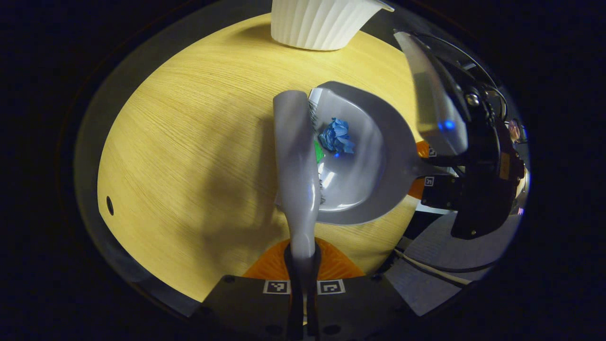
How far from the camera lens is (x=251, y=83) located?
0.170 m

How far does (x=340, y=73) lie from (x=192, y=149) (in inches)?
10.48

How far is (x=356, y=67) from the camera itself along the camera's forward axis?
0.204m

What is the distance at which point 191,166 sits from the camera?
0.158 metres

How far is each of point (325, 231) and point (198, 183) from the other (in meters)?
0.193

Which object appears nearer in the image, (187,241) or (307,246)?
(307,246)

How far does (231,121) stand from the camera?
0.167 metres

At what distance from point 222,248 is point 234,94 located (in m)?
0.247

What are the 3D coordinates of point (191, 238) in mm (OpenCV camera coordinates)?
(-167, 113, 158)

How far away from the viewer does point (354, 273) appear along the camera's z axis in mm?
76

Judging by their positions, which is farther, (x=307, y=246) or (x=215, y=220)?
(x=215, y=220)

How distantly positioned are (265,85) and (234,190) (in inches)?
6.61

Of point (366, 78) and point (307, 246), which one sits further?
point (366, 78)

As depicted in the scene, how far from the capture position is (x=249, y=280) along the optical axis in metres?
0.063

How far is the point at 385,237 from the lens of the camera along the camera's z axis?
0.228m

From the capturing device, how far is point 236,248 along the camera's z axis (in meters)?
0.172

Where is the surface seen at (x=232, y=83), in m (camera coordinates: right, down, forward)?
(-0.103, -0.148, 0.165)

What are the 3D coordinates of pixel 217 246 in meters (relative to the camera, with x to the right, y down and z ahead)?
(-0.123, 0.121, 0.166)

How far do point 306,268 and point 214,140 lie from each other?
0.188 meters

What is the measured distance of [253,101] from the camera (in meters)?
0.171

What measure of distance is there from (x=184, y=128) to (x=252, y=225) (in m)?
0.180
